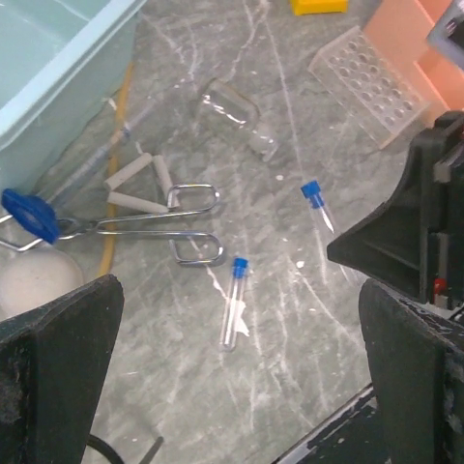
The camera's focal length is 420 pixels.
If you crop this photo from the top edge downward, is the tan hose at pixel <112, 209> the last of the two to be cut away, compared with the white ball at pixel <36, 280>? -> No
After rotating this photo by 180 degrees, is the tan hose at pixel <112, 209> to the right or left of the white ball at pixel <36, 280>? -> Left
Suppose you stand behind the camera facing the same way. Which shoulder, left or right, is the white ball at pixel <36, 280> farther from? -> Right
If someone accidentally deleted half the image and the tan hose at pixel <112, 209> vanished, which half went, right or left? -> Left
